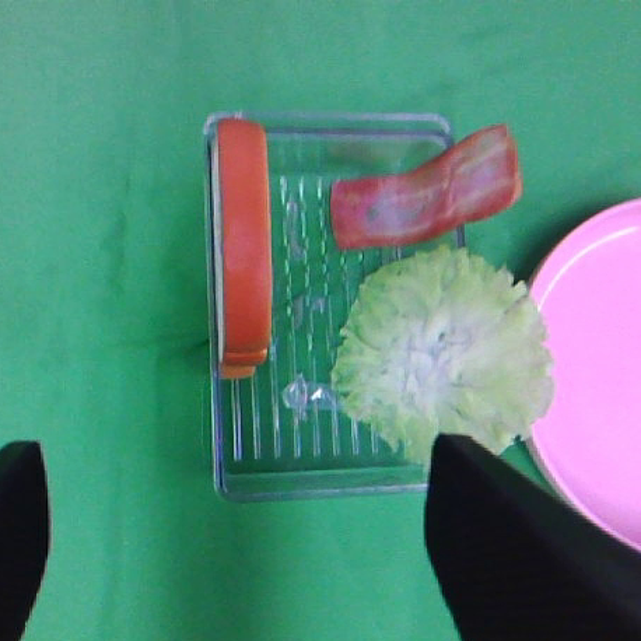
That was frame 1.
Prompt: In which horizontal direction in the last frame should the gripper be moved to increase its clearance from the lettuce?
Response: left

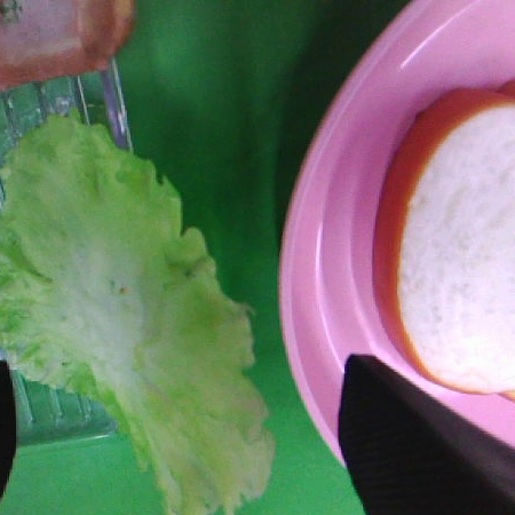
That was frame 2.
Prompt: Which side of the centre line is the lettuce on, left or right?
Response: left

